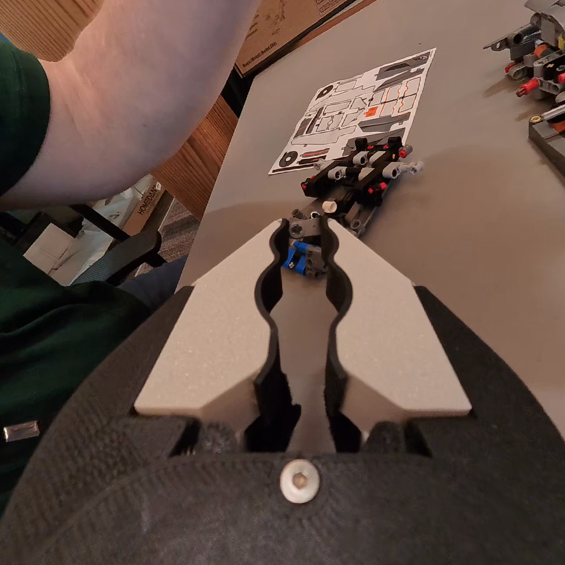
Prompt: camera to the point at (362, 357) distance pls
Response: 7.4 cm.

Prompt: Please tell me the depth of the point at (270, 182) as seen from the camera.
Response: 34.5 cm.

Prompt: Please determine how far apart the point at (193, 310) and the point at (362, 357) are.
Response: 4.4 cm.

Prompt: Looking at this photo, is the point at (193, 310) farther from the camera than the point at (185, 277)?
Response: Nope.

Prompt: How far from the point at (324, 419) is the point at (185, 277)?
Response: 20.6 cm.

